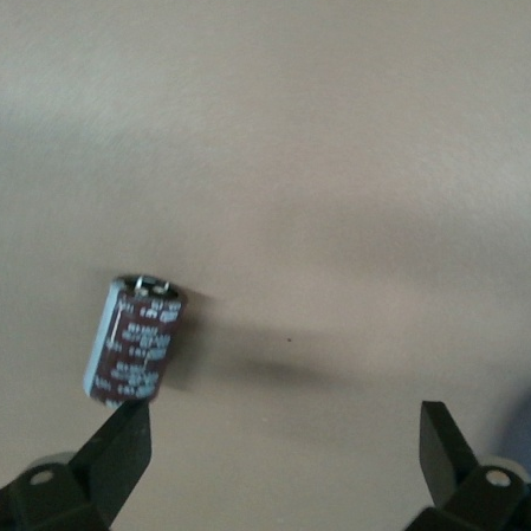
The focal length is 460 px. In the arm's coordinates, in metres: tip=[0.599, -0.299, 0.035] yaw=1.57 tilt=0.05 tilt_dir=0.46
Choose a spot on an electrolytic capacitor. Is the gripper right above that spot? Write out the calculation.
Electrolytic capacitor: at (135, 338)
Where the gripper would land: (288, 379)
Gap right in the image ≈ -0.056 m
Gap up in the image ≈ 0.030 m
Image right, in the arm's axes = (cos(yaw), sin(yaw)) = (cos(1.57), sin(1.57)) = (0.001, 1.000)
Image up, in the arm's axes = (-sin(yaw), cos(yaw)) = (-1.000, 0.001)
Move = gap right × image right + gap up × image up = -0.056 × (0.001, 1.000) + 0.030 × (-1.000, 0.001) = (-0.030, -0.056) m
New position = tip + move = (0.599, -0.299) + (-0.030, -0.056) = (0.569, -0.355) m
Length of the move = √((-0.030)² + (-0.056)²) = 0.064 m
Lined up (within 0.02 m)? 0.064 ≥ 0.02, so no
